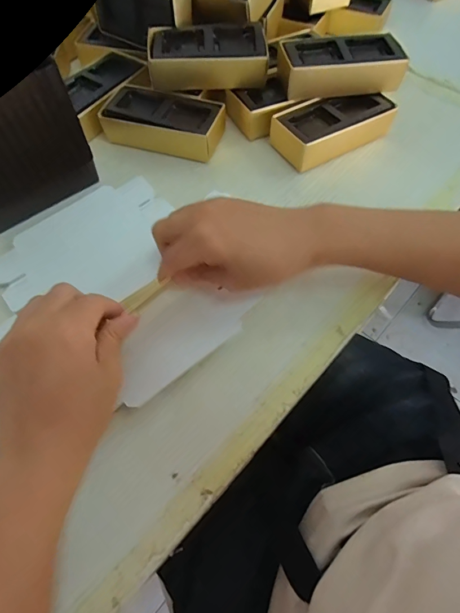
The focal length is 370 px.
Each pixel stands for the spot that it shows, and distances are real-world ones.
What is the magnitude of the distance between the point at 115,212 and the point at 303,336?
0.202m

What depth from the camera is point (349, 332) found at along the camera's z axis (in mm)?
284

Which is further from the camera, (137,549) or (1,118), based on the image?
(1,118)

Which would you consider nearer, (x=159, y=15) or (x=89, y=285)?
(x=89, y=285)

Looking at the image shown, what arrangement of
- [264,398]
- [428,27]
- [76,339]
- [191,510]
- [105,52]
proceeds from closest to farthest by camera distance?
1. [76,339]
2. [191,510]
3. [264,398]
4. [105,52]
5. [428,27]

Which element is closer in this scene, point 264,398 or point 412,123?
point 264,398

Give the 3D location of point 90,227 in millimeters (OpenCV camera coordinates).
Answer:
(-125, -71, 331)

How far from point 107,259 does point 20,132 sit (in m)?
0.114

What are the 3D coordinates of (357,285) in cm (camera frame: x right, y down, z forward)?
(10.3, -1.7, 29.7)

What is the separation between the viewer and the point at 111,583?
20.9cm

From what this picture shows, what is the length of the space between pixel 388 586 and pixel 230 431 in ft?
0.484

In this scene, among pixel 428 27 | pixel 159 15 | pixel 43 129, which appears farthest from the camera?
pixel 428 27

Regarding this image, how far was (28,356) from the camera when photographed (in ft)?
0.651

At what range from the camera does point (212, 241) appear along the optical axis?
0.233 metres

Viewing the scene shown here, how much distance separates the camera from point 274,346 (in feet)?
0.909

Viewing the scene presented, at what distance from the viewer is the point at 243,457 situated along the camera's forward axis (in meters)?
0.241

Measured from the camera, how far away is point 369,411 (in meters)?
0.406

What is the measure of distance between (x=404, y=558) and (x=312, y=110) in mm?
391

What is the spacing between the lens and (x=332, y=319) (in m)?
0.288

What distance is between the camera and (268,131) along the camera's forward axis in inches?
14.92

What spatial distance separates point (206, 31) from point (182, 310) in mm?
288

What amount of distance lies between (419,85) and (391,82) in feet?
0.307

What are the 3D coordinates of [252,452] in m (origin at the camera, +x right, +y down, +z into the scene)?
(0.015, 0.096, 0.243)
